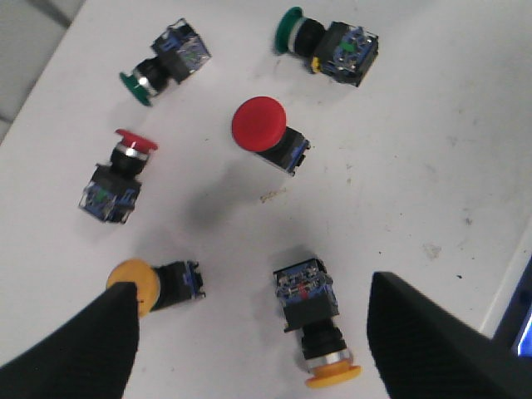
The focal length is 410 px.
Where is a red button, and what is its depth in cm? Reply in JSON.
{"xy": [259, 120], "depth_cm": 26.7}
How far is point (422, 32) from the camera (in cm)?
31.9
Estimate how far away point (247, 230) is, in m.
0.329
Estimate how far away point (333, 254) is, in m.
0.303
